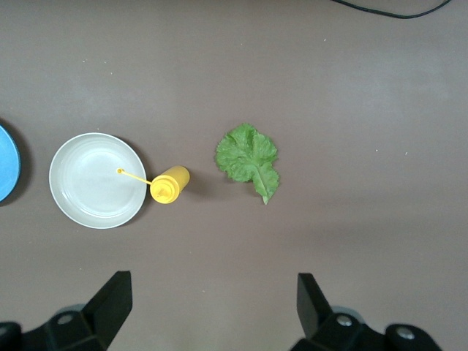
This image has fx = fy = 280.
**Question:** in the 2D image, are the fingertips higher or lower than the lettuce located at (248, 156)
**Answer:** Lower.

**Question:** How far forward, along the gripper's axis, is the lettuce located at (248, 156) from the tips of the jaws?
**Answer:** ~41.8 centimetres.

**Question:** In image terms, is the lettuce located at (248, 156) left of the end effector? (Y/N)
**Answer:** N.

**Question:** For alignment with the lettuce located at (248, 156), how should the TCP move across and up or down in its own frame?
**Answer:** 4.1 centimetres right, 5.2 centimetres up.

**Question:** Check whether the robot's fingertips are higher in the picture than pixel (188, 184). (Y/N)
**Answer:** N.

